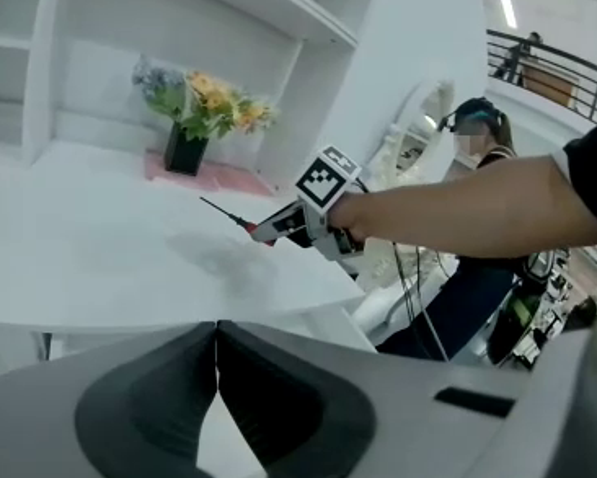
What is the distance between the spot at pixel (206,436) and the spot at pixel (113,25), measured point to point in cm?
90.5 cm
What is the distance between the spot at pixel (224,434) and the spot at pixel (176,129), measured point to point in cm?
63.3 cm
What is the distance between the spot at pixel (224,103) and the spot at pixel (442,221), measured point to point in cm?
43.2 cm
